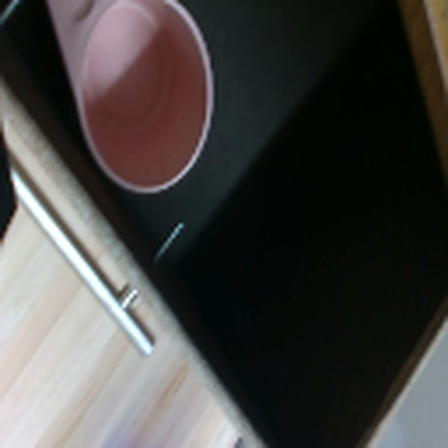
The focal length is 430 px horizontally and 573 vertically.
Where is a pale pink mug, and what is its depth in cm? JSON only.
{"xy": [145, 92], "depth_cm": 28.3}
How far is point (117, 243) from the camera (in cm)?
17.7
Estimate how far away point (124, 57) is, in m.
0.275
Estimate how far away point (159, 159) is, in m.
0.275
